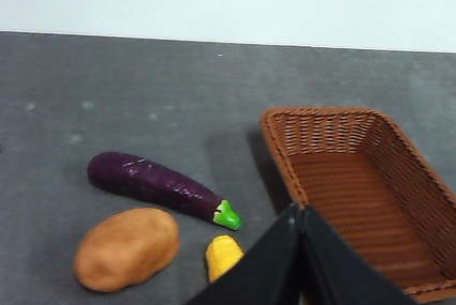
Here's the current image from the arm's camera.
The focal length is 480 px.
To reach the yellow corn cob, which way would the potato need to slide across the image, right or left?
Right.

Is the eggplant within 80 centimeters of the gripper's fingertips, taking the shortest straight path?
Yes.

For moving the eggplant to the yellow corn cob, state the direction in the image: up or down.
Down.

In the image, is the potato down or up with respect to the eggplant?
Down.

